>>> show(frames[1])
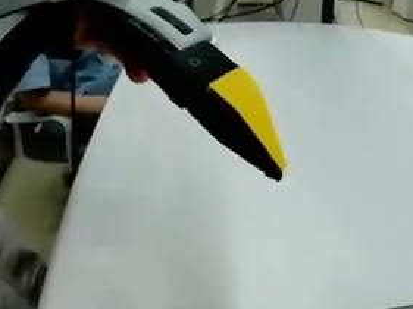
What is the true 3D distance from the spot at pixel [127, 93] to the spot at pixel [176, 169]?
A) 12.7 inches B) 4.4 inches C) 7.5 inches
C) 7.5 inches
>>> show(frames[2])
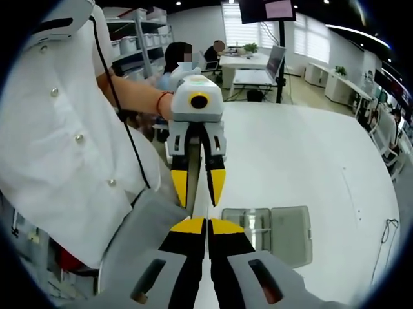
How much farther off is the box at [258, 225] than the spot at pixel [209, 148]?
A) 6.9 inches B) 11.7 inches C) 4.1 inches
C) 4.1 inches
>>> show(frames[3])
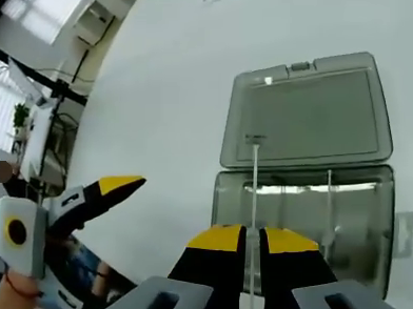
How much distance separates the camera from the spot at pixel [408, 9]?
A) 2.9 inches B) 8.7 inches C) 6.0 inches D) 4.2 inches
C) 6.0 inches
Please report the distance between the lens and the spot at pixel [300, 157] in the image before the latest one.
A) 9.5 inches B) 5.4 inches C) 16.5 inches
C) 16.5 inches
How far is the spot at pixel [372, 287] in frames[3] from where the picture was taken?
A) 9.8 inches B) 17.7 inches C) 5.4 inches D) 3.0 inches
C) 5.4 inches
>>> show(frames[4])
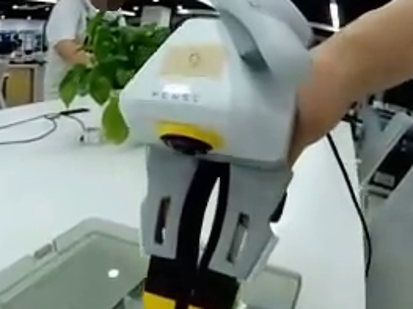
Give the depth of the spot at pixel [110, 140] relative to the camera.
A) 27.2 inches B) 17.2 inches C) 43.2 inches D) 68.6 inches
A) 27.2 inches
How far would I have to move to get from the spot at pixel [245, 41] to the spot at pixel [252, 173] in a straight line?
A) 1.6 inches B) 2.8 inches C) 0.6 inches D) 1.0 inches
B) 2.8 inches
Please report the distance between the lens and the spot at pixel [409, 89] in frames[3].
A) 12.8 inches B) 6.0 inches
B) 6.0 inches
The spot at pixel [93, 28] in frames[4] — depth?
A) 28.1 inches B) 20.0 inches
A) 28.1 inches
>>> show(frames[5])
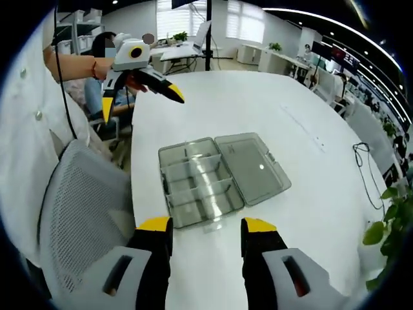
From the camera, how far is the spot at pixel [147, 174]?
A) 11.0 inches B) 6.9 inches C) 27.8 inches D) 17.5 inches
A) 11.0 inches
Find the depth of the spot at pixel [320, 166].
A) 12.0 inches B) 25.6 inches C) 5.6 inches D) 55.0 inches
A) 12.0 inches
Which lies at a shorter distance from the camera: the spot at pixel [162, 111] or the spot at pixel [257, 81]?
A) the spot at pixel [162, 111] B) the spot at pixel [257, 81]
A) the spot at pixel [162, 111]
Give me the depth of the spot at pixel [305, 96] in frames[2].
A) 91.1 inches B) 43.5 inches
A) 91.1 inches
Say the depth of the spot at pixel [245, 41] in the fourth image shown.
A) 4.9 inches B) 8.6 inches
A) 4.9 inches
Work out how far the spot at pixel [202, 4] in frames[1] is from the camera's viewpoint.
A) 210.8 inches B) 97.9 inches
B) 97.9 inches
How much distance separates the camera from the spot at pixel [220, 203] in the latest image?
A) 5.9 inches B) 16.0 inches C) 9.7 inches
C) 9.7 inches
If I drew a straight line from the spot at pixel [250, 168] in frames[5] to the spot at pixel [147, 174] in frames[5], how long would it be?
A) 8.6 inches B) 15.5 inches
A) 8.6 inches
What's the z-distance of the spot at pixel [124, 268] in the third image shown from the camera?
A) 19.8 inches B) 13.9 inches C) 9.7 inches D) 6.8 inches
B) 13.9 inches
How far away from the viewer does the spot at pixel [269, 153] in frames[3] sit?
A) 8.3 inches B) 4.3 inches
A) 8.3 inches
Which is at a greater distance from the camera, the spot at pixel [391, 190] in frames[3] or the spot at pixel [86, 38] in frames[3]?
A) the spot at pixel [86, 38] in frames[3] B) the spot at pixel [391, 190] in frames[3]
A) the spot at pixel [86, 38] in frames[3]
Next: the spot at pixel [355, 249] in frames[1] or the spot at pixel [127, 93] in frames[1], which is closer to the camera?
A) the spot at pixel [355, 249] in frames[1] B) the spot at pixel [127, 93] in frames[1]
A) the spot at pixel [355, 249] in frames[1]
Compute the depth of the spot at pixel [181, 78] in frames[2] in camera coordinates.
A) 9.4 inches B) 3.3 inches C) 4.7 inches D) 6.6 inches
D) 6.6 inches
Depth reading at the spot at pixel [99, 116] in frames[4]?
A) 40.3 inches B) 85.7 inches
A) 40.3 inches
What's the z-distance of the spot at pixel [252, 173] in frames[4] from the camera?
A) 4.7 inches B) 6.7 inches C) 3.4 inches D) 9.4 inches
B) 6.7 inches
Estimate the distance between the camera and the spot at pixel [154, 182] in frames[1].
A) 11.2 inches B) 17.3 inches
A) 11.2 inches
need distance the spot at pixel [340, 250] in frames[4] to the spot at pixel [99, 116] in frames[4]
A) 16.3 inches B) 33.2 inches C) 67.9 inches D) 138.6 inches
B) 33.2 inches
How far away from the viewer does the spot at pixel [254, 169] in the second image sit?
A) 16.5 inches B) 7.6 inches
A) 16.5 inches
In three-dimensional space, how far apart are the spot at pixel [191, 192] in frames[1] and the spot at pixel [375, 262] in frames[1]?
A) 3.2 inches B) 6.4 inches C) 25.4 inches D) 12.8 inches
B) 6.4 inches
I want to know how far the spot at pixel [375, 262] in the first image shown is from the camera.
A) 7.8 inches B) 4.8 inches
A) 7.8 inches
